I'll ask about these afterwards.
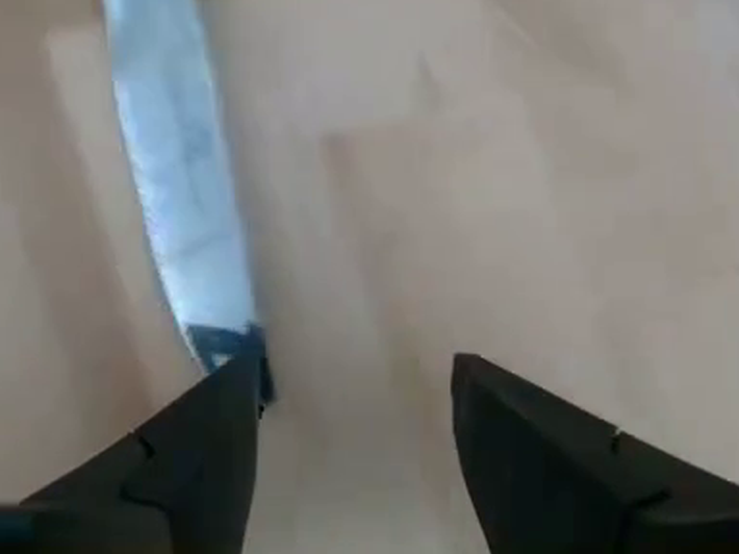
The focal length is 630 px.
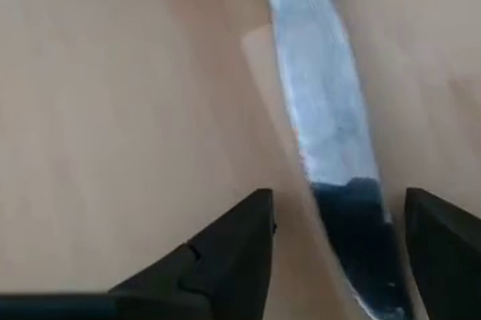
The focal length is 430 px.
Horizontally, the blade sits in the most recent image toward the right.
